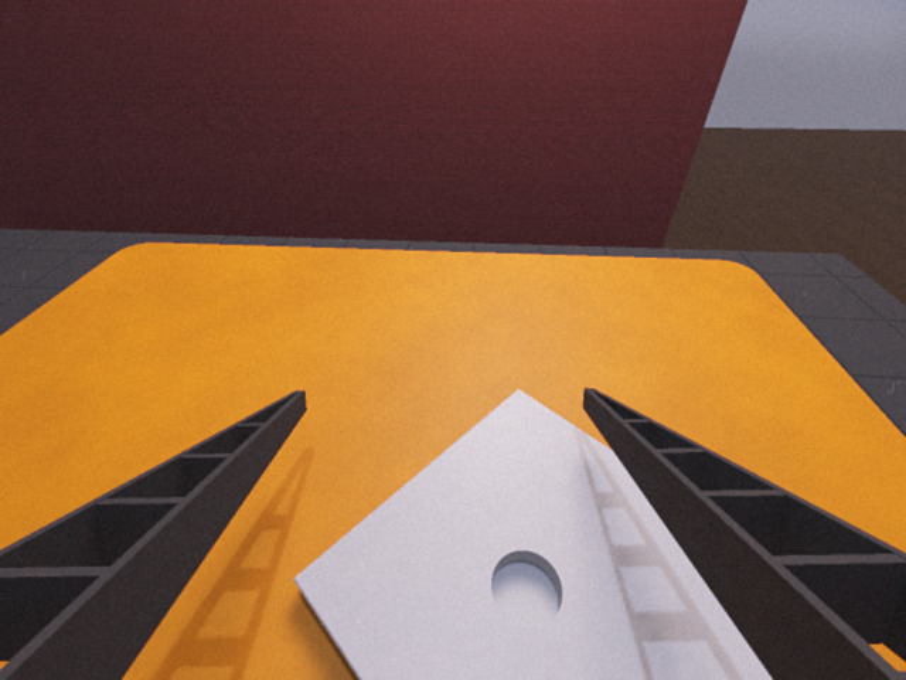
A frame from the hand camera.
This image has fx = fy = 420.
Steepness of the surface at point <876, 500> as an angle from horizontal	0°
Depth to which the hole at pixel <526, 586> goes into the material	0.7 centimetres
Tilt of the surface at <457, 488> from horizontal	0°
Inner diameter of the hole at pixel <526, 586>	2.0 centimetres
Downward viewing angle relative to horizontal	40°
